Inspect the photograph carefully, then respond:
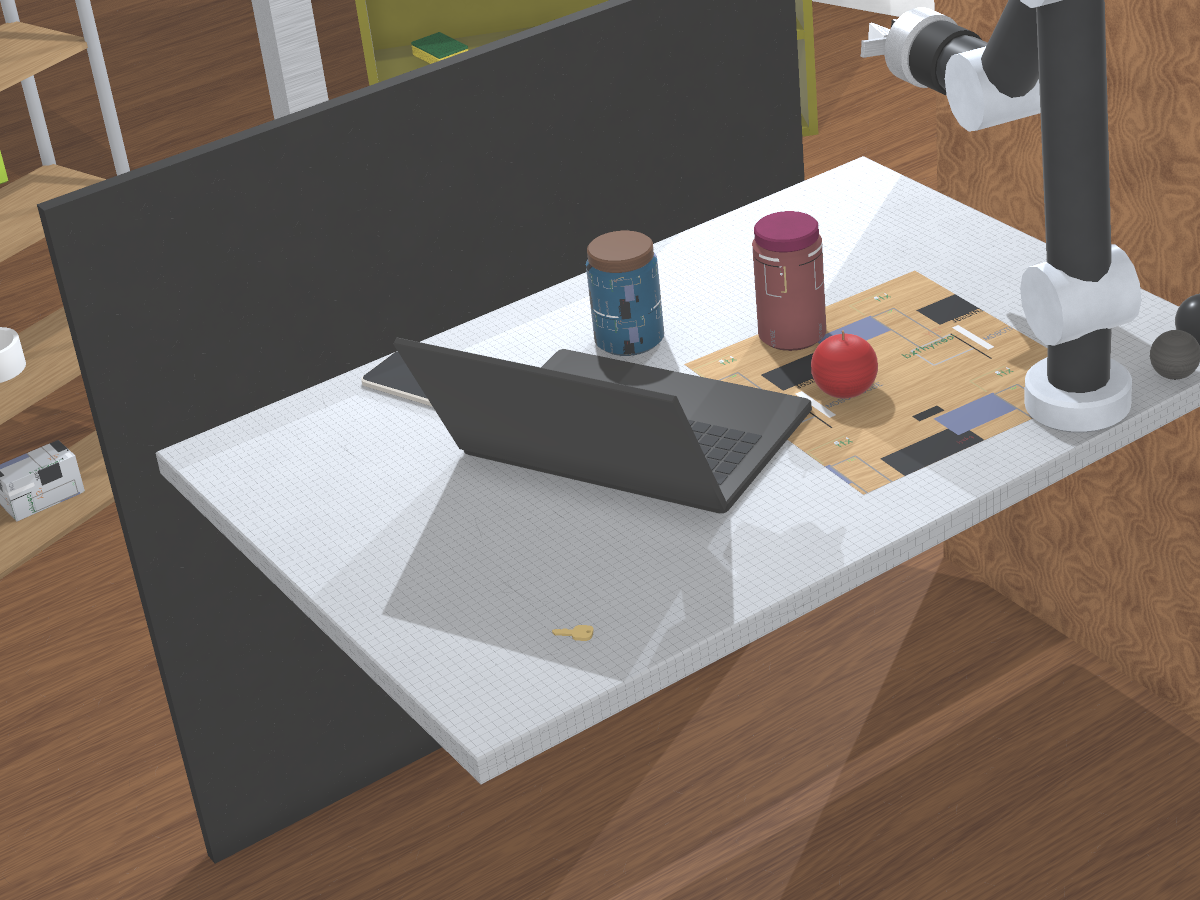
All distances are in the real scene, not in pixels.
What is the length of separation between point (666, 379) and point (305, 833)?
2.863 feet

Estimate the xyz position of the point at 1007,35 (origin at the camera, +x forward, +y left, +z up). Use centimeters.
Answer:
(212.9, -38.9, 39.5)

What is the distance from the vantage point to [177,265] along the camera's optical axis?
2.42 meters

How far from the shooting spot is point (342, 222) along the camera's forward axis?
2.52 meters

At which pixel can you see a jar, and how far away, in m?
(789, 280), 2.335 m

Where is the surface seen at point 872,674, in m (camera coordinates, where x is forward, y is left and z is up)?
(2.993, -0.365, -0.301)

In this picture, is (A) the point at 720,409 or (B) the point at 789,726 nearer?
(A) the point at 720,409

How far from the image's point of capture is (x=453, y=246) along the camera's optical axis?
2627 millimetres

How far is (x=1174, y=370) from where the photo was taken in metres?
2.24

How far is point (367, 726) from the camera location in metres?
2.86

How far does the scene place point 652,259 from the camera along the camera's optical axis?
237.6 centimetres

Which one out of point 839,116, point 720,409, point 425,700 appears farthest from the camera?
point 839,116

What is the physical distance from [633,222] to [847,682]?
69.3 cm

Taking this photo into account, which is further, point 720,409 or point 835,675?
point 835,675

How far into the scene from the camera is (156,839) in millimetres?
2858

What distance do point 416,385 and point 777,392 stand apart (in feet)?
1.28

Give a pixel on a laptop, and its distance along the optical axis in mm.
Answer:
(609,421), 2078 mm

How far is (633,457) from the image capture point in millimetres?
2122

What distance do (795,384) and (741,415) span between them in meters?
0.09
